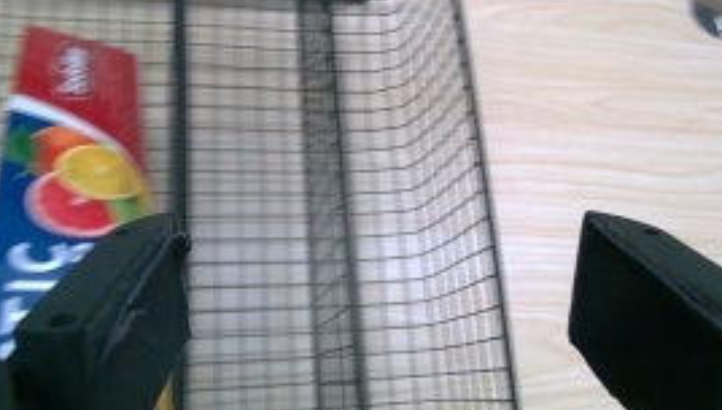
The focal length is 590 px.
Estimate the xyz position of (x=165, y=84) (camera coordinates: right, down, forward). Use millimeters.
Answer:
(-123, -75, 360)

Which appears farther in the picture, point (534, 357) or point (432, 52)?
point (432, 52)

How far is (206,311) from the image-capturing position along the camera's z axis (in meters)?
0.329

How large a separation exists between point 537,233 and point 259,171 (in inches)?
7.41

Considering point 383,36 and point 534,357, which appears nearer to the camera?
point 534,357

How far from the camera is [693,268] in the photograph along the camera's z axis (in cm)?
8.1

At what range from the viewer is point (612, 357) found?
91mm

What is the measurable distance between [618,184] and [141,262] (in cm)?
40.9

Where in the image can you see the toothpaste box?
(66,176)

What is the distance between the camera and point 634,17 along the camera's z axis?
1.573 ft

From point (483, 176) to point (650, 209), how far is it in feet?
0.738

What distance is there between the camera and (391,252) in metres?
0.368

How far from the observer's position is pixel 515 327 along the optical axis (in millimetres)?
374

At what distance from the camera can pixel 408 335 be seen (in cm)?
35.5

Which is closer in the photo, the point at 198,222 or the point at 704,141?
the point at 198,222

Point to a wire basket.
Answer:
(383, 160)

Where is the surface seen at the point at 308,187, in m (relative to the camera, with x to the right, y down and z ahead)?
(-0.034, -0.011, 0.366)

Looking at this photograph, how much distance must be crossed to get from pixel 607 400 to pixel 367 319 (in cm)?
16.2

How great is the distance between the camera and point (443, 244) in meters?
0.378
